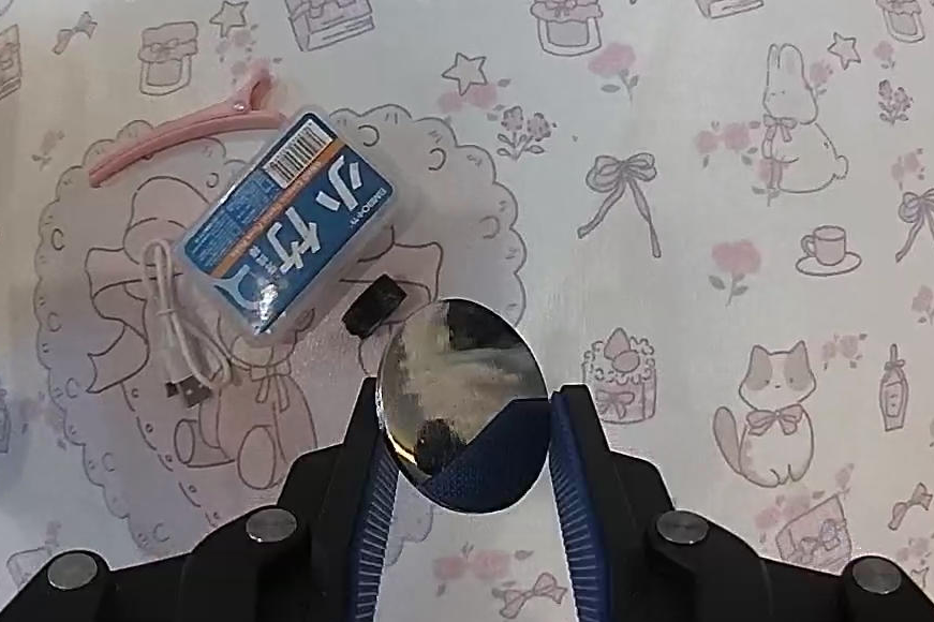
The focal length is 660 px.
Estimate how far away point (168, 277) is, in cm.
26.3
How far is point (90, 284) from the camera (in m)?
0.26
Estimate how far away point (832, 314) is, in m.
0.26
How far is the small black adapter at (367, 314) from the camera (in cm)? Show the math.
Physical size ≈ 2.7 cm
Edges: (349, 333), (399, 283)
Size in pixels = √((399 - 349)² + (333 - 283)²) = 71 px
Distance from the camera = focal length × physical size / size in pixels = 660 × 2.7 / 71 = 25.1 cm
